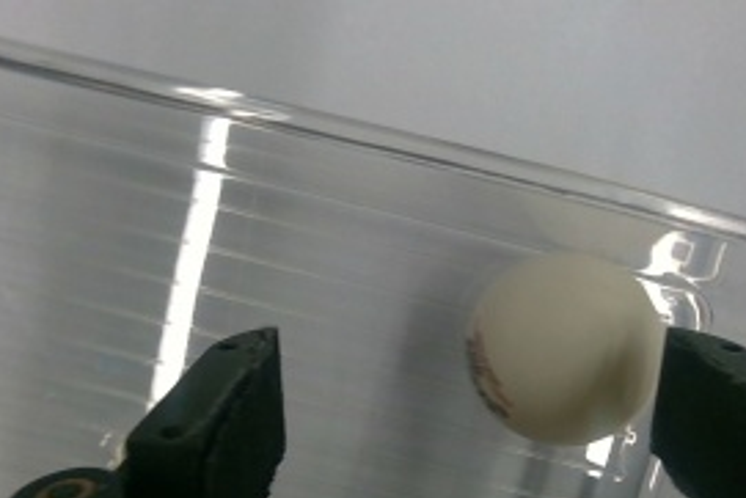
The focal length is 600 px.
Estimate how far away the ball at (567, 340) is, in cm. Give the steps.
Real size ≈ 3.8 cm
Edges: (567, 254), (567, 444)
Size in the image = 444 - 254 = 190 px
Depth = focal length × real size / size in the image = 600 × 3.8 / 190 = 12.0 cm
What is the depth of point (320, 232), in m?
0.152
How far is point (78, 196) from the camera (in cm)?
15.2
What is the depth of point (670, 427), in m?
0.097
